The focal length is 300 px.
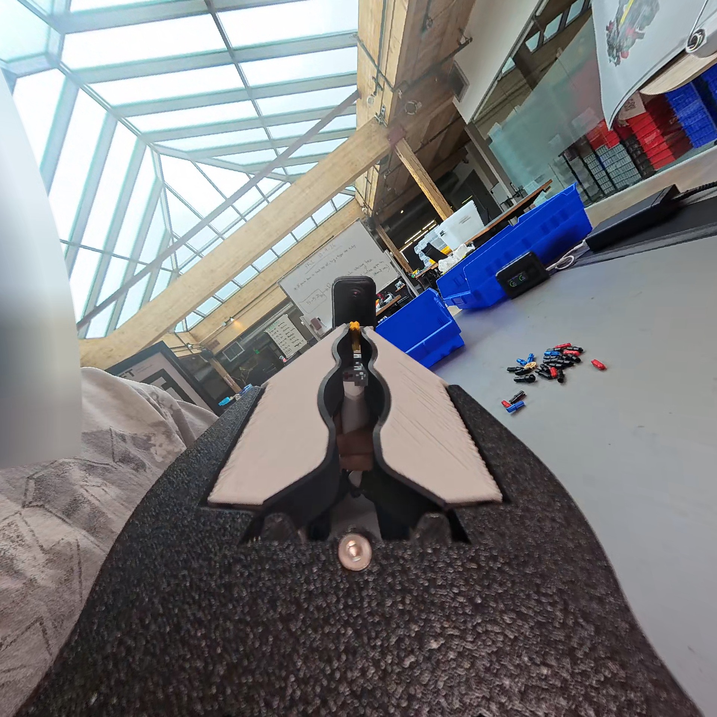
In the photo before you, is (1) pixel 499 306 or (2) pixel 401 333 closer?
(1) pixel 499 306

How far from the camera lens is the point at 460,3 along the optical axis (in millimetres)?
3993

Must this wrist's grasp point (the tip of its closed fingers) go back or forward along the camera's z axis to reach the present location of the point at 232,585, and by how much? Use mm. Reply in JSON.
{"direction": "back", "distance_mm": 105}

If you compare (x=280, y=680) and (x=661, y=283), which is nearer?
(x=280, y=680)

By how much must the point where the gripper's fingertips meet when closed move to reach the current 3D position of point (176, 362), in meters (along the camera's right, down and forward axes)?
(-0.538, 0.025, 0.739)

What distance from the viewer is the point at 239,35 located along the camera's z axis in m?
4.215

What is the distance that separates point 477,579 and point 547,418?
9.15 inches

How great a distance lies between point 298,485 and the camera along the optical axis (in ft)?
0.218

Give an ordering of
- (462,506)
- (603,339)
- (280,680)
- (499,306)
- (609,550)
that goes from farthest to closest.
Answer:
(499,306)
(603,339)
(609,550)
(462,506)
(280,680)

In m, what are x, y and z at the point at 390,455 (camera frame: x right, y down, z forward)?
(0.008, 0.024, 0.074)

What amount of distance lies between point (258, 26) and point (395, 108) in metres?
2.177

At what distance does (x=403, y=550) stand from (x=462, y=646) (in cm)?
1.4

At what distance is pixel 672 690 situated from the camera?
4.1 centimetres

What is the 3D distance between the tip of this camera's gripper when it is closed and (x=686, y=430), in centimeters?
18.4

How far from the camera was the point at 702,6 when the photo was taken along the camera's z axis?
23.6 centimetres

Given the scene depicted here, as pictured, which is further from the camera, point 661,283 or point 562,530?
point 661,283

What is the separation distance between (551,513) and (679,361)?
22.9 cm

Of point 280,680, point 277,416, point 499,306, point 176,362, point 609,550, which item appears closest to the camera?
point 280,680

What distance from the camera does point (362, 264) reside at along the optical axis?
8.555ft

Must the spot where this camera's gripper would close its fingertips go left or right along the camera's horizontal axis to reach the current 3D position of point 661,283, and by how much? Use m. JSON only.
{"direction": "right", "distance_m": 0.298}

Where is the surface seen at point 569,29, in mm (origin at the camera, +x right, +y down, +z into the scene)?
(2512, -3923, 3585)

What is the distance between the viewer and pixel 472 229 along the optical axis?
14.429 feet

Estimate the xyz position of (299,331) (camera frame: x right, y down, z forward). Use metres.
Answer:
(-0.514, -0.232, 2.613)

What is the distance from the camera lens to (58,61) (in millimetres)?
3811

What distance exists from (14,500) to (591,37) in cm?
565.8

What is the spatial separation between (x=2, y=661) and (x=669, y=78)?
2.071 feet

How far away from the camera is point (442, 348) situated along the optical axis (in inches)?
21.28
